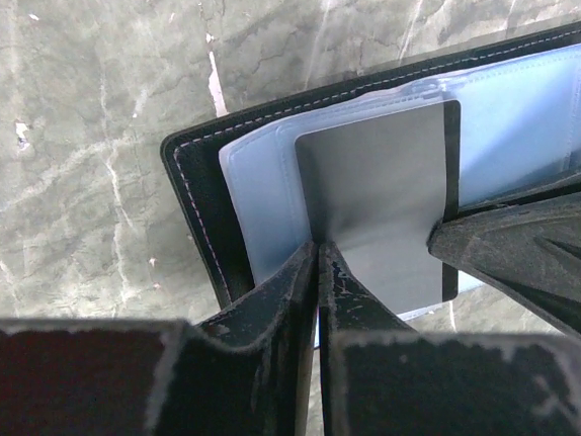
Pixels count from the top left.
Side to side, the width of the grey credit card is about 5.3 centimetres.
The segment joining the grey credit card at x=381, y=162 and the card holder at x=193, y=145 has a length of 5.8 centimetres.
